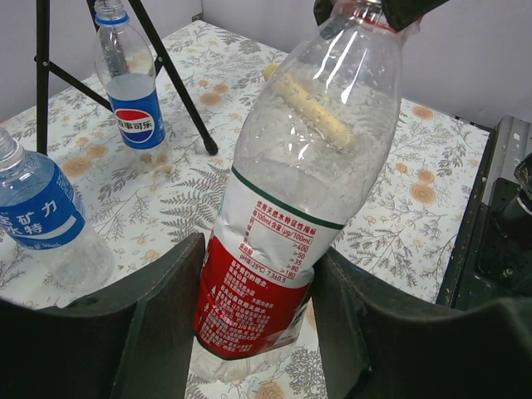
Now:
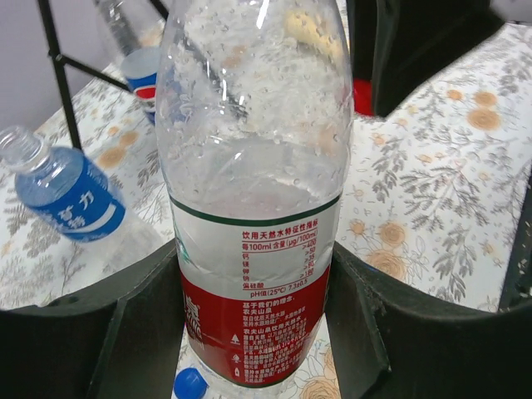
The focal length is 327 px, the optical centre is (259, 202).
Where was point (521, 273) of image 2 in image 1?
hidden
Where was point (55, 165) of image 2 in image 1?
[25, 169]
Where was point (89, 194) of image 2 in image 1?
[53, 202]
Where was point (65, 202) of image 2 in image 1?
[26, 207]
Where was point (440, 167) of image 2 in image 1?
[382, 229]
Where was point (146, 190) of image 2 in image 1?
[106, 206]
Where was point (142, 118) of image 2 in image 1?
[115, 134]
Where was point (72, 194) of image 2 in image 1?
[36, 200]
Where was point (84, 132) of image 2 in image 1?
[51, 137]
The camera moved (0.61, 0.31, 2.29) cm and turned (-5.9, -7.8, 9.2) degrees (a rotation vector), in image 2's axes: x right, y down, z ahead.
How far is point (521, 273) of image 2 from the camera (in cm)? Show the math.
Match in image 1: hidden, so can't triangulate
Depth ≈ 33.1 cm
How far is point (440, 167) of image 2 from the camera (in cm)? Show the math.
Match in image 1: (382, 229)
Lens distortion: small
Without the rotation = (382, 229) rotated by (5.9, 7.8, -9.2) degrees = (436, 171)
Shift in x = 436 - 440 = -4 px, too small to triangulate
Depth ≈ 40.4 cm
